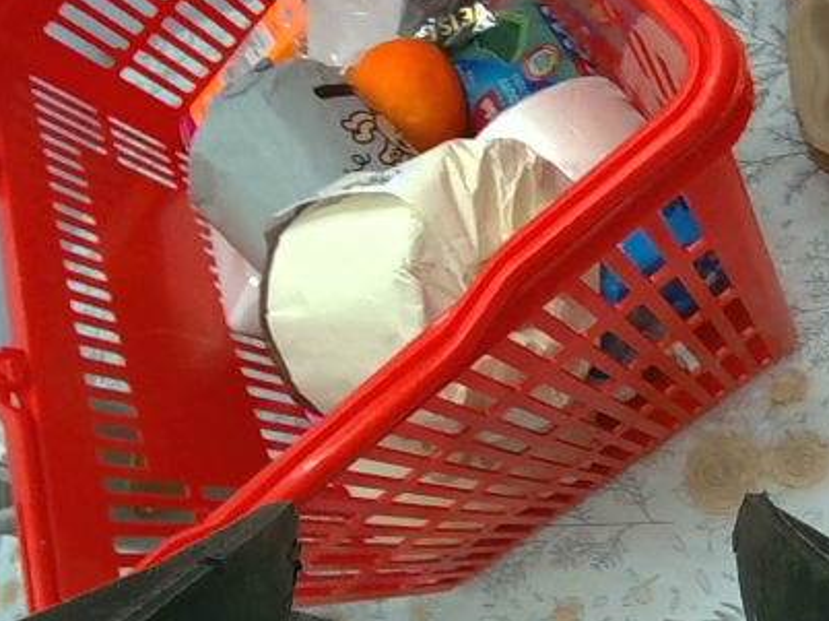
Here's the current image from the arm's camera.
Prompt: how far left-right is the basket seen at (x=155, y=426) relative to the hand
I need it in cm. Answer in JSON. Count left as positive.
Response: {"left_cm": 18.6}

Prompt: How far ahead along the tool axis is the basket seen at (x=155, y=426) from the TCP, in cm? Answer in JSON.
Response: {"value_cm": 17.6}

